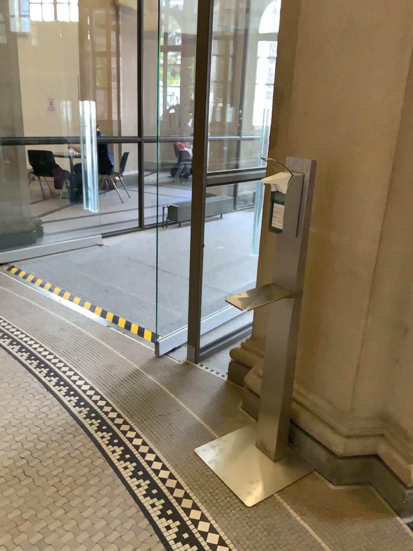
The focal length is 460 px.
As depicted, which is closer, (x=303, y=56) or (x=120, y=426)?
(x=303, y=56)

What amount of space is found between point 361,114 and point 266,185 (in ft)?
1.40

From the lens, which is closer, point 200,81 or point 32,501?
point 32,501

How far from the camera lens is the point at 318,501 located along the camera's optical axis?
1.90 metres

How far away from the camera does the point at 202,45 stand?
2.34 meters

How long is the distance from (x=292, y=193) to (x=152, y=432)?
4.40 feet

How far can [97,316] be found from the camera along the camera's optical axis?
348 centimetres

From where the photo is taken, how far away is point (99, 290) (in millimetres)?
3955

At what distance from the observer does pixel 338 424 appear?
2008 mm

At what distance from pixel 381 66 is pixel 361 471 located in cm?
163

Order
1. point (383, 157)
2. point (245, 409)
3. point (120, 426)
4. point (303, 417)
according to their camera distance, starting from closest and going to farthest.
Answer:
1. point (383, 157)
2. point (303, 417)
3. point (120, 426)
4. point (245, 409)

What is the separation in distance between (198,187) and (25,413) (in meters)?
1.49

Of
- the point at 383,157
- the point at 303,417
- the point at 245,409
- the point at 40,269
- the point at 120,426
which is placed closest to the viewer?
the point at 383,157

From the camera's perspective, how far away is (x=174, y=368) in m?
2.86

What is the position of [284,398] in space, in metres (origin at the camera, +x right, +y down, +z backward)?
(0.34, 0.56, -2.07)

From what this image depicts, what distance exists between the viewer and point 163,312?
3.64m

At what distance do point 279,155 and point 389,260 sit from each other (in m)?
0.79

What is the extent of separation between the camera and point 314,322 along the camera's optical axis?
207cm

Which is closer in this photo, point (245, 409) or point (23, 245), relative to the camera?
point (245, 409)

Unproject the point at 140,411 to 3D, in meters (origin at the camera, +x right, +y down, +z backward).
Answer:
(-0.35, 0.72, -2.41)

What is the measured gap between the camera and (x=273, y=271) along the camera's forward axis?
1925 millimetres

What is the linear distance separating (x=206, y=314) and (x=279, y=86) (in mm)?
1878

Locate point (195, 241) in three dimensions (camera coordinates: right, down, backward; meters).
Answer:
(-0.07, -0.19, -2.64)
